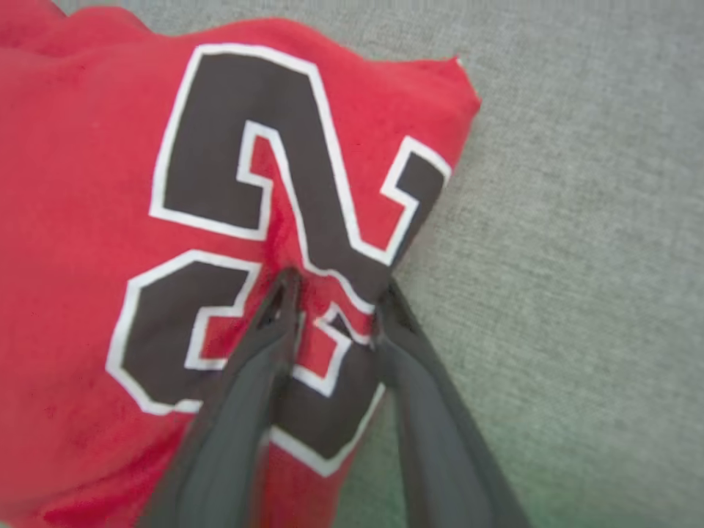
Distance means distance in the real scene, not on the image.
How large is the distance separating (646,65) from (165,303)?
15.0 centimetres

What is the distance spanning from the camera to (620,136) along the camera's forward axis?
0.333 feet

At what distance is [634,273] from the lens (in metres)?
0.093

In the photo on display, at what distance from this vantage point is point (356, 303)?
81 millimetres

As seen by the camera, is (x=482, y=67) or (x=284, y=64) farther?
(x=482, y=67)

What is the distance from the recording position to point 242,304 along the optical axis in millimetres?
86

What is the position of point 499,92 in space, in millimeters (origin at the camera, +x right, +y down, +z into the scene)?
(44, -51, 106)

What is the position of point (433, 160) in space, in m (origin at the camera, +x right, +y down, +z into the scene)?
(0.017, -0.022, 0.078)

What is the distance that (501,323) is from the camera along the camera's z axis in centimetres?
9.2

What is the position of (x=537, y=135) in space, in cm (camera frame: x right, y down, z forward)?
(5.2, -3.7, 10.2)

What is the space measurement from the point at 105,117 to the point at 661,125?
0.486 ft

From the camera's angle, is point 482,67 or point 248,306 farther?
point 482,67

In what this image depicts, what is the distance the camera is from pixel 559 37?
0.110 metres

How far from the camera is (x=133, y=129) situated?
0.079 m

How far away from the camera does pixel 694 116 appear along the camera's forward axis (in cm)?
10.2

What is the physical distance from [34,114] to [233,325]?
7.4 centimetres

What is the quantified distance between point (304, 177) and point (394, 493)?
79mm

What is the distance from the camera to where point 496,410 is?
0.089 m

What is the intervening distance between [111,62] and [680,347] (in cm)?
15.8

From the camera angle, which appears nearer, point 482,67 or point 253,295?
point 253,295

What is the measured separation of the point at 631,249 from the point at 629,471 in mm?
54
